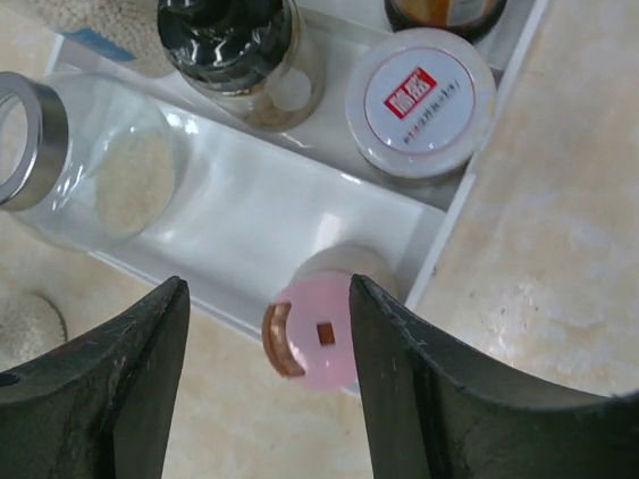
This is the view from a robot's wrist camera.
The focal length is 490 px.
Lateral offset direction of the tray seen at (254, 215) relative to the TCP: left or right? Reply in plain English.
Aligning the TCP with the tray seen at (254, 215) requires a shift to the left.

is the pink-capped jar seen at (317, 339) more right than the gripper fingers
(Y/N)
Y

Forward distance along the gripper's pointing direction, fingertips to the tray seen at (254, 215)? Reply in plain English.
Projected onto the approach axis, the distance from the fingertips to the tray seen at (254, 215) comes to 12.9cm.

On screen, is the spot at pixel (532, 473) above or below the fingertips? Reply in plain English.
In the 2D image, the spot at pixel (532, 473) is below the fingertips.

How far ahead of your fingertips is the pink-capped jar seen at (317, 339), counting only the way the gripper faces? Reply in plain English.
The fingertips would draw level with the pink-capped jar seen at (317, 339) after a forward move of 1.1cm.

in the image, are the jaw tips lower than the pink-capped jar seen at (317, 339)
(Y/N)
N.

